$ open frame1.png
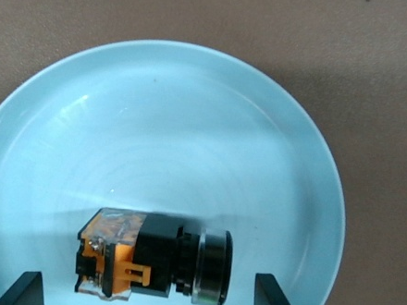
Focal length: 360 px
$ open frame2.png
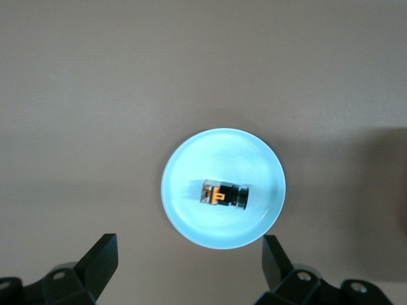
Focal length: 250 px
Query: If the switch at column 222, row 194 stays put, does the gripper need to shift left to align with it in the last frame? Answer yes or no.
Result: No.
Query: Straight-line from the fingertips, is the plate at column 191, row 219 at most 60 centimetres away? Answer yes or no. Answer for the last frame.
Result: Yes.
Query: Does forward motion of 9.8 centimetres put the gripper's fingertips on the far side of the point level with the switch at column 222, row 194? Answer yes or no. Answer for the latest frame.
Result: No.
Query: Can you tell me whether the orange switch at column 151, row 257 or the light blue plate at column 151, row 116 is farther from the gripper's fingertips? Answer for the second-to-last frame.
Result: The light blue plate.
